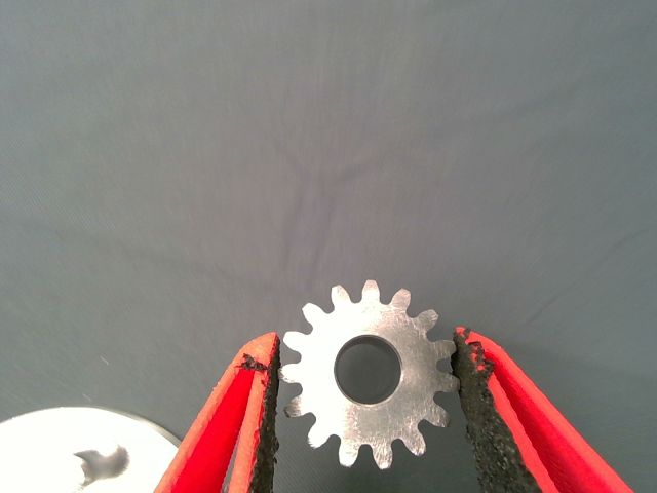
Q1. Which is the more faraway one, the point at x=58, y=47 or the smaller gear at x=368, y=373?
A1. Of the point at x=58, y=47 and the smaller gear at x=368, y=373, the more distant from the viewpoint is the point at x=58, y=47.

Q2. What distance separates the smaller gear at x=368, y=373 from the point at x=479, y=225? Give it in inches.
A2. The Euclidean distance from the smaller gear at x=368, y=373 to the point at x=479, y=225 measures 4.2 inches.

Q3. Less than 10 inches from the camera: is that where the point at x=453, y=198 is? Write 1 for yes and 0 for no.
A3. 1

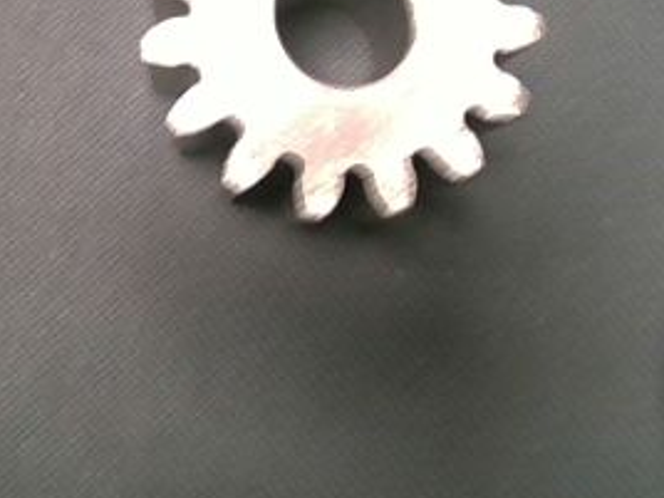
Q4. What distance separates the point at x=35, y=462 from the smaller gear at x=343, y=23? Give it in inches.
A4. The Euclidean distance from the point at x=35, y=462 to the smaller gear at x=343, y=23 measures 2.7 inches.

Q5. Less than 10 inches from the camera: is that where the smaller gear at x=343, y=23 is? Write 1 for yes and 0 for no.
A5. 1

